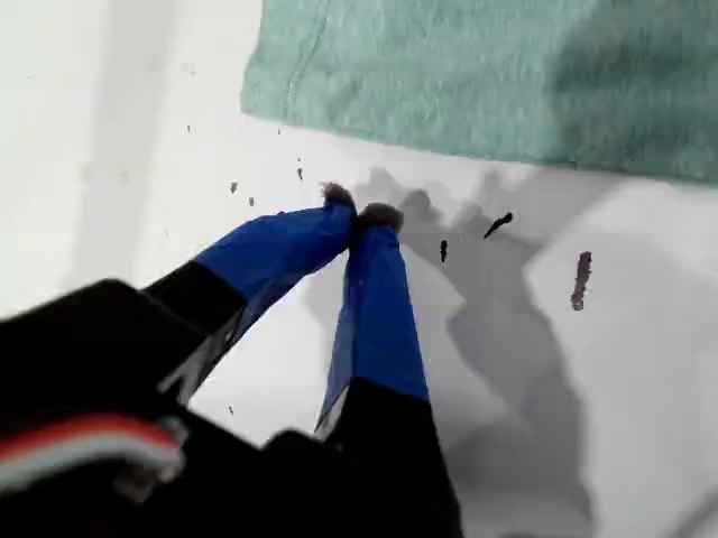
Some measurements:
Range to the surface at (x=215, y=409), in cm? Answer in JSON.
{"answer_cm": 23.7}
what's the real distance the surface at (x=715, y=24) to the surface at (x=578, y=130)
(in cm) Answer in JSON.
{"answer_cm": 3.4}
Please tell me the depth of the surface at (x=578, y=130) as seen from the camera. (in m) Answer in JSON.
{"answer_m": 0.138}
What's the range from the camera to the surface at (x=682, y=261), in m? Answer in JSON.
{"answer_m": 0.134}
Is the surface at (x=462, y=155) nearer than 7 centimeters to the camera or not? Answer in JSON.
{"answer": false}
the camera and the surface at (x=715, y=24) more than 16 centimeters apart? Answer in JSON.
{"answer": false}
